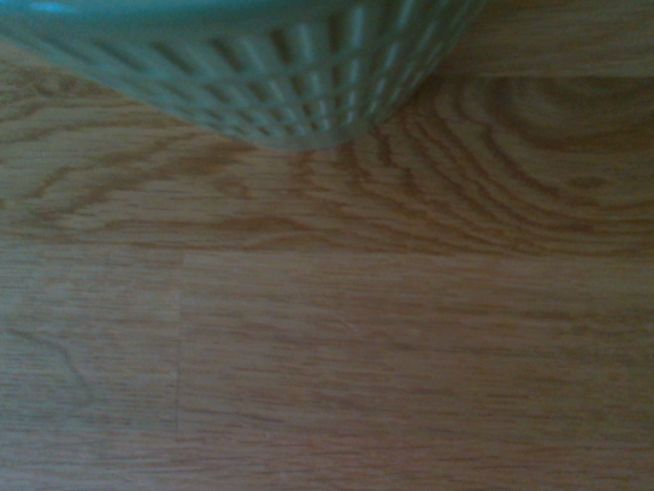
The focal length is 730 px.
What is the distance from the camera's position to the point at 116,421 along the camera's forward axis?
18.7 centimetres

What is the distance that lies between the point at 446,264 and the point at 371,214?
0.076ft

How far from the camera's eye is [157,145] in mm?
189

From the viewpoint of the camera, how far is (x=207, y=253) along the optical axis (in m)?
0.188

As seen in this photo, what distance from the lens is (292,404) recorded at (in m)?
0.186

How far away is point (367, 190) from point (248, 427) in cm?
6.8

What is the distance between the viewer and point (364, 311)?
186 millimetres

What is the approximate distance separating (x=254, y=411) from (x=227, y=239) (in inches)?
1.75

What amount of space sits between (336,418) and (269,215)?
0.054 m

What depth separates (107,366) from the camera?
0.615 ft

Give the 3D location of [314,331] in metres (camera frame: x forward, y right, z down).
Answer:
(0.186, -0.003, 0.022)

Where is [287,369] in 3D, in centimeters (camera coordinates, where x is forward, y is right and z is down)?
(18.6, -1.0, 3.2)

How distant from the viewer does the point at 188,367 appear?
0.187 metres

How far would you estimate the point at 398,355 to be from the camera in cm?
18.5

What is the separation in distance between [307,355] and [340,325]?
0.037 ft

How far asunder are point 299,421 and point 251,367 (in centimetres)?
1.8

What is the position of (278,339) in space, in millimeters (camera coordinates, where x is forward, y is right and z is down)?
(186, -12, 24)

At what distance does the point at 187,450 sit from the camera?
0.611 feet
